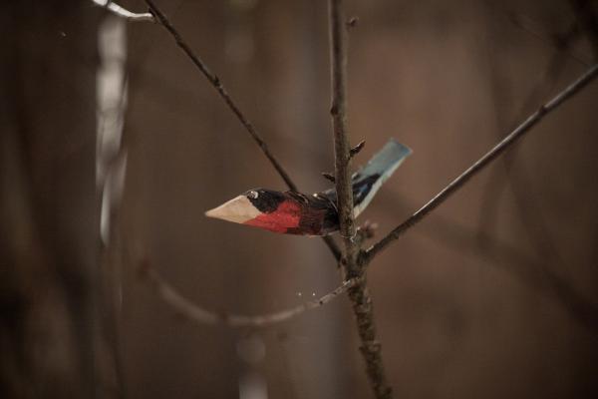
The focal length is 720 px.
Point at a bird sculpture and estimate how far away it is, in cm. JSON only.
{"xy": [313, 204], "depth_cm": 48.1}
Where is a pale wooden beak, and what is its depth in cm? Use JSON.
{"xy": [235, 210], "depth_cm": 45.0}
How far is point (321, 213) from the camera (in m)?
0.48
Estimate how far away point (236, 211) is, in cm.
45.1
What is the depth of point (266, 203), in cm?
45.7
